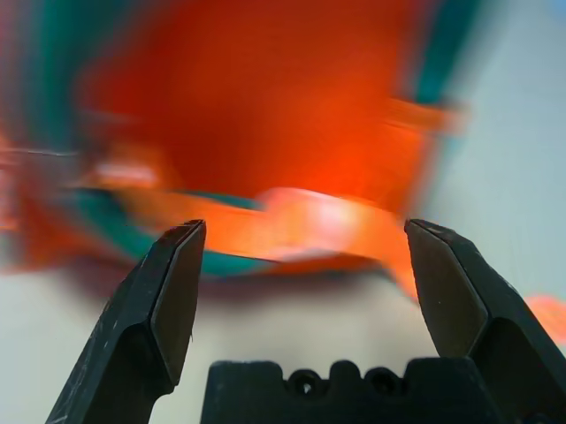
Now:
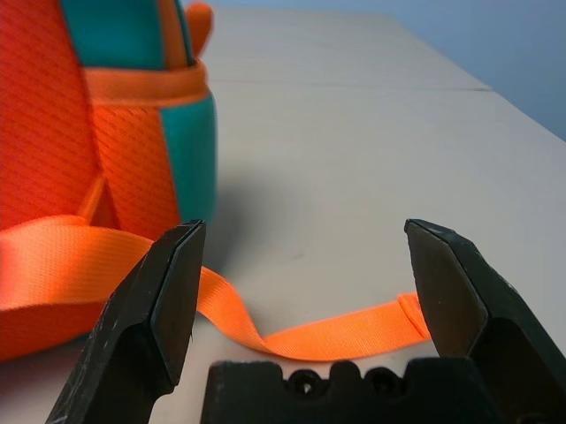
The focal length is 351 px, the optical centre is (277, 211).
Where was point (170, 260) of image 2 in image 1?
on the gripper
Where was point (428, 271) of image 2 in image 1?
on the gripper
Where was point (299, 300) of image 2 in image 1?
hidden
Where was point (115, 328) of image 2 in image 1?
on the gripper
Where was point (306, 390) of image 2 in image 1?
on the gripper
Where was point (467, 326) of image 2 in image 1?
on the gripper
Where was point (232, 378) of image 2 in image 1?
on the gripper
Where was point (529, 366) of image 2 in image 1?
on the gripper
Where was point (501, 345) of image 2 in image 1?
on the gripper
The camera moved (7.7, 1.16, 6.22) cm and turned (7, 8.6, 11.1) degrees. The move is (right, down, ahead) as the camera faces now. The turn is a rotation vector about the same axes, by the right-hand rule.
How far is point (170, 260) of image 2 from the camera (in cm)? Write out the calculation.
Match in image 1: it moves with the camera, so can't triangulate
Depth ≈ 9.3 cm
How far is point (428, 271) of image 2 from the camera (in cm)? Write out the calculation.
Match in image 1: it moves with the camera, so can't triangulate
Depth ≈ 10.5 cm
